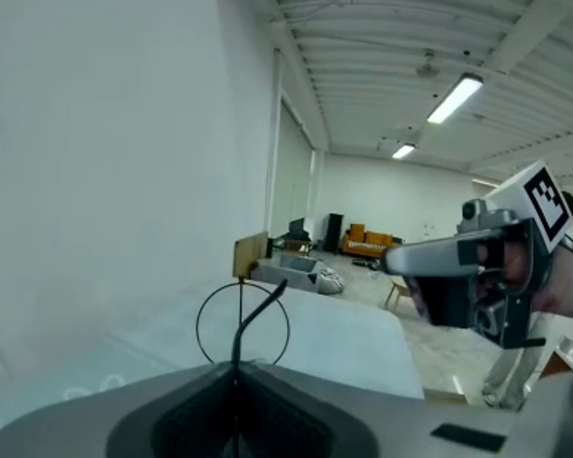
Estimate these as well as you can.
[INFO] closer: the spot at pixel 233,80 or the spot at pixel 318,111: the spot at pixel 233,80
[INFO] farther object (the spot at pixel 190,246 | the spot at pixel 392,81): the spot at pixel 392,81
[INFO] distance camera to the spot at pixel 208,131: 99.5 centimetres
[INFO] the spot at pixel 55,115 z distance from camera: 33.2 centimetres
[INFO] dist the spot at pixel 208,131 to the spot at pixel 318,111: 287.1 centimetres
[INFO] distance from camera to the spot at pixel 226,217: 127.7 centimetres
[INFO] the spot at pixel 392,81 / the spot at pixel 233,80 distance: 216.0 centimetres
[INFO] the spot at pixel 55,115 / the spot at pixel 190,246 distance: 74.8 centimetres
